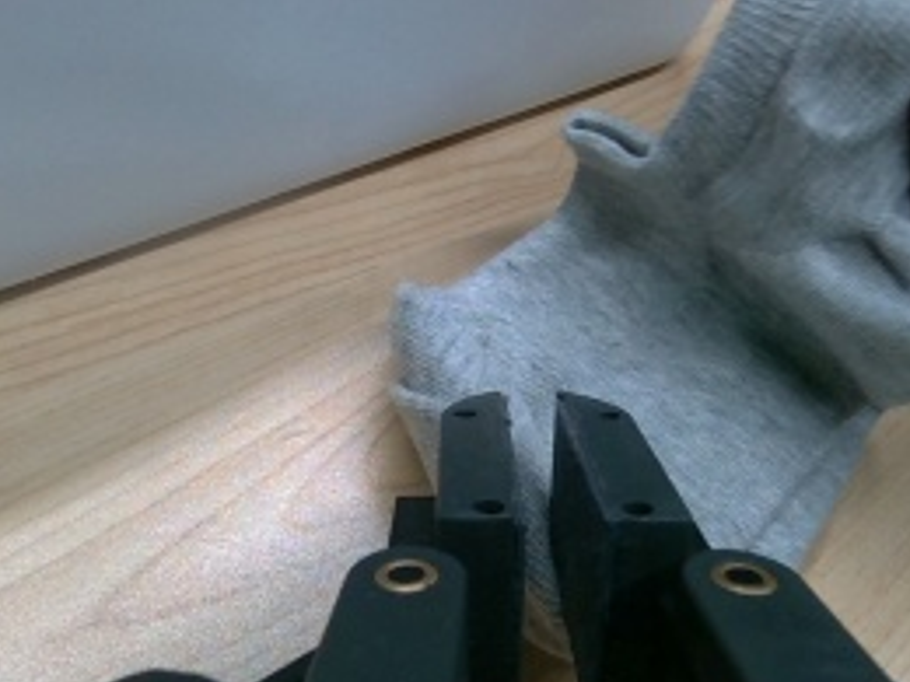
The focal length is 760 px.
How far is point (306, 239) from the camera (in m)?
0.17
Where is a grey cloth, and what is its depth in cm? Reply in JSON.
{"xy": [736, 295], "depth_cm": 14.6}
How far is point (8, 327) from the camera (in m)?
0.14
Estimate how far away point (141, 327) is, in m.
0.14
